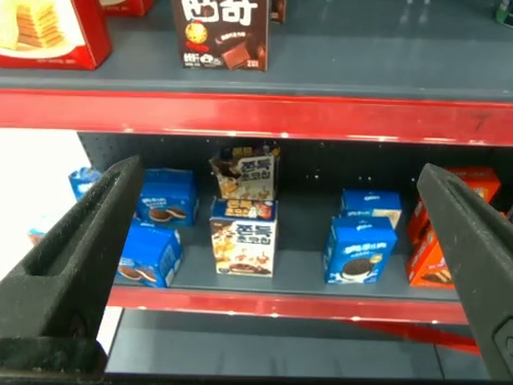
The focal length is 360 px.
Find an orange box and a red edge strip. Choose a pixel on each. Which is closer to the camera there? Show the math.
Orange box: pixel (479, 177), depth: about 54.9 cm
Red edge strip: pixel (207, 115), depth: about 32.7 cm
Comparison: 32.7 < 54.9
Closer to the camera: red edge strip
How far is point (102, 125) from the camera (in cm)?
34.1
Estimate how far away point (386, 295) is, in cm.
58.7
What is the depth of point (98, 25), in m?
0.340
